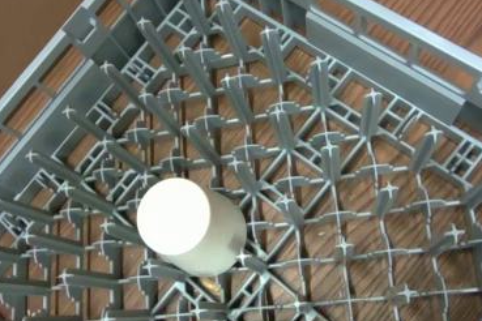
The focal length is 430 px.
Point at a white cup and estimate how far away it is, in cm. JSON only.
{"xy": [191, 219], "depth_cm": 30.4}
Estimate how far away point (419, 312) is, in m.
0.357
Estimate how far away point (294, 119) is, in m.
0.411
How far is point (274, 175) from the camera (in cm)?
40.7
